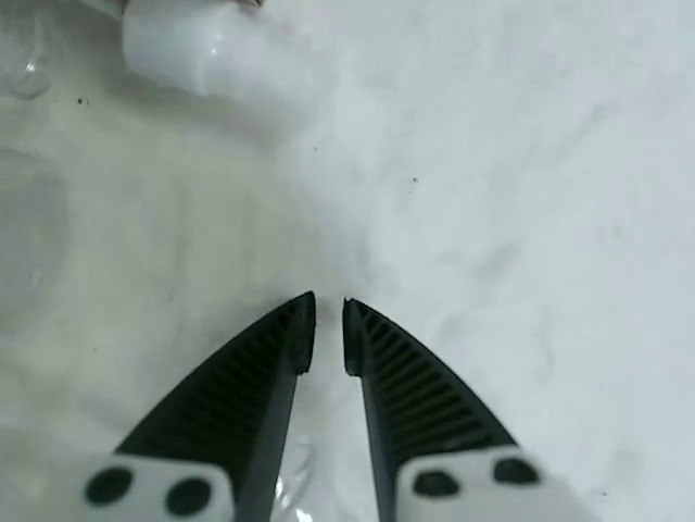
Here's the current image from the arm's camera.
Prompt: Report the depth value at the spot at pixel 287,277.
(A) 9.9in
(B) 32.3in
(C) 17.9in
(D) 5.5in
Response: D

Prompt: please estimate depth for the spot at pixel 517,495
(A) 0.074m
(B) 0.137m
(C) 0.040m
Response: A

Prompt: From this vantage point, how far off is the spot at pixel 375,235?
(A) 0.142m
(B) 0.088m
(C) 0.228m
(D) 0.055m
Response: A

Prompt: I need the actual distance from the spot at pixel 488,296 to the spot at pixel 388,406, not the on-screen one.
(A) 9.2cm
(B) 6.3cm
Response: B

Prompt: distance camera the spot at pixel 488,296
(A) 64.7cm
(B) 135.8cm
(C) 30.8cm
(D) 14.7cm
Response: D

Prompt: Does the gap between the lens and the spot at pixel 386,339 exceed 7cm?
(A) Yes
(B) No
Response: A

